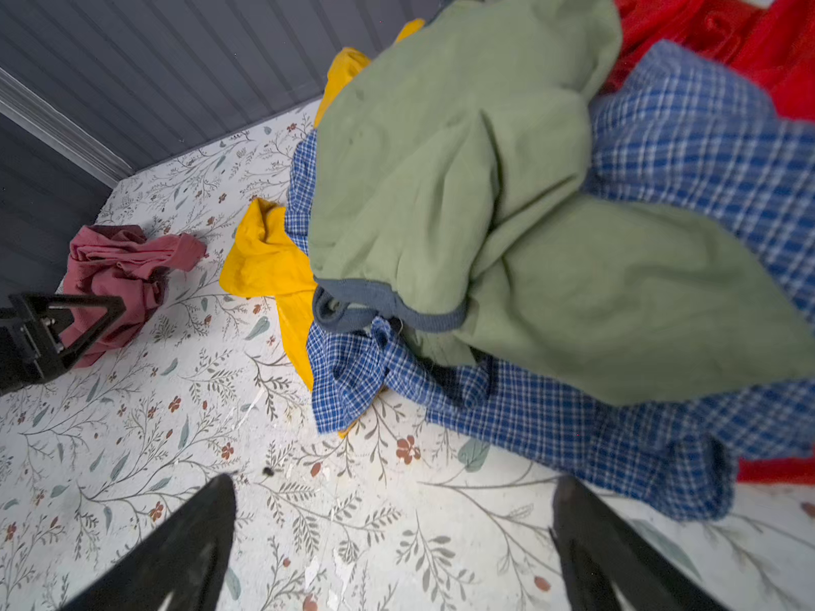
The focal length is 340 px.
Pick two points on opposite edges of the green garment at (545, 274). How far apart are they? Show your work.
Actual span ≈ 23.3 cm
Edges: (403, 42), (625, 404)
Apparent span = √((625 - 403)² + (404 - 42)²) = 425 px
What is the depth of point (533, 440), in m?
0.179
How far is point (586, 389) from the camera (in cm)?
14.1
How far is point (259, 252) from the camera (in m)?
0.393
